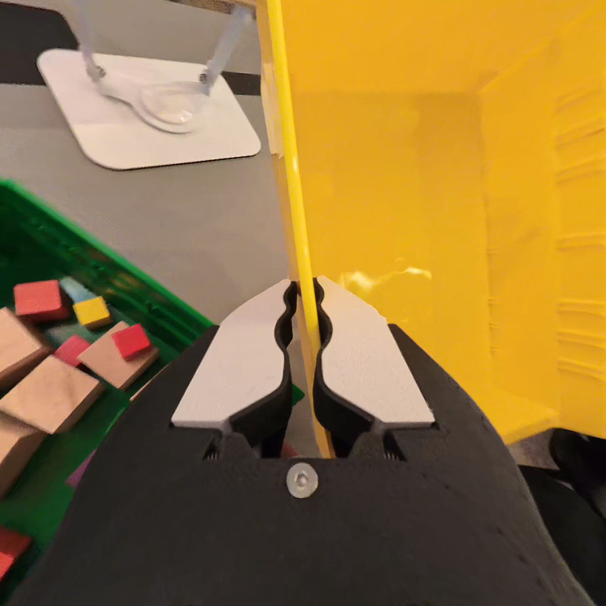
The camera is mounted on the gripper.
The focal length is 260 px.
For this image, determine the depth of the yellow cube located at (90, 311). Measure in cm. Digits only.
22
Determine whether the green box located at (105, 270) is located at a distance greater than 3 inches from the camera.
Yes.
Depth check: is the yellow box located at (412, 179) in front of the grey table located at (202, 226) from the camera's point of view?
Yes.
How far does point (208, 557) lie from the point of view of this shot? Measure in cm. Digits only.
4
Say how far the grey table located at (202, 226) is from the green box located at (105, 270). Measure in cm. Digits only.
14
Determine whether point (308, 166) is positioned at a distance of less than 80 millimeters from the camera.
No.
